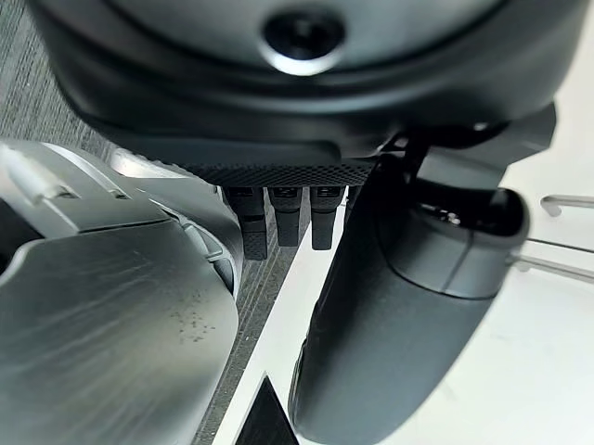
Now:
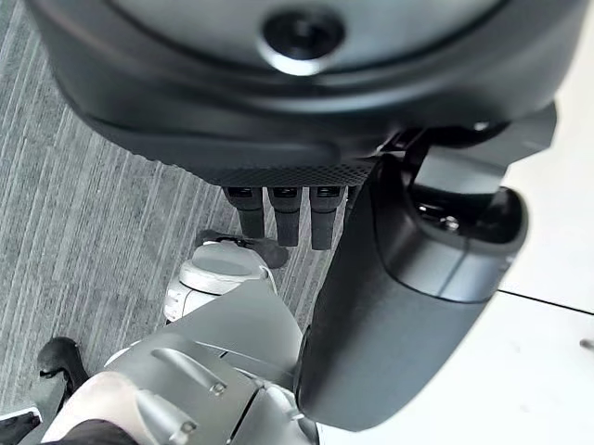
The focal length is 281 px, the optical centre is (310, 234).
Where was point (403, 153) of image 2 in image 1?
on the gripper
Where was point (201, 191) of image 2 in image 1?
hidden
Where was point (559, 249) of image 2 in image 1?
[522, 180]
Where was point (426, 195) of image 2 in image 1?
on the gripper
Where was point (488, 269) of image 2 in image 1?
on the gripper
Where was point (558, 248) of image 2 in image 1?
[521, 179]
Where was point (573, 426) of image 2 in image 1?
[512, 337]
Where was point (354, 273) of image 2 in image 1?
on the gripper
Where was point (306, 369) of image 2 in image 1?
on the gripper
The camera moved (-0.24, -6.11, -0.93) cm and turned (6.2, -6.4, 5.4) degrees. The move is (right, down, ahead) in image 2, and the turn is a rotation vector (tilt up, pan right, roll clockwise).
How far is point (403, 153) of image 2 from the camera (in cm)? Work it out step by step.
Same point in image 1: it moves with the camera, so can't triangulate
Depth by eye ≈ 5.8 cm
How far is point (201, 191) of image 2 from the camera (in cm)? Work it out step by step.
Same point in image 1: hidden, so can't triangulate
Depth by eye ≈ 60.4 cm
